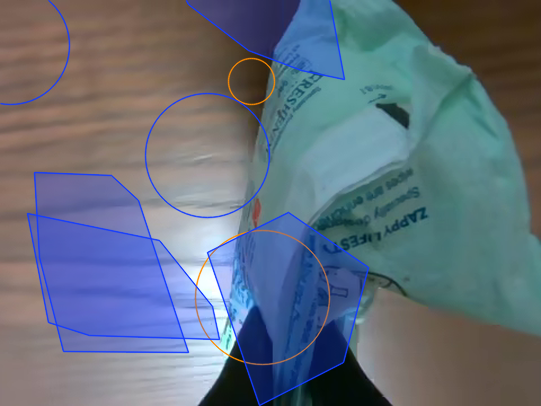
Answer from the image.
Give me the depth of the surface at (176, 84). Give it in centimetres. 12.1 cm
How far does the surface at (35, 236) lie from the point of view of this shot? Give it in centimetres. 14.1 cm
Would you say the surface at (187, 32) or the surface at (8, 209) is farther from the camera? the surface at (8, 209)
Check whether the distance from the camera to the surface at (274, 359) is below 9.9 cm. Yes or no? yes
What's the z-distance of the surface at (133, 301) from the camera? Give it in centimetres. 15.1 cm
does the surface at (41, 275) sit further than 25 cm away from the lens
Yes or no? no
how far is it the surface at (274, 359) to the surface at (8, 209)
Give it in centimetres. 12.3 cm
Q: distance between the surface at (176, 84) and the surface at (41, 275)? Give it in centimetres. 9.5 cm
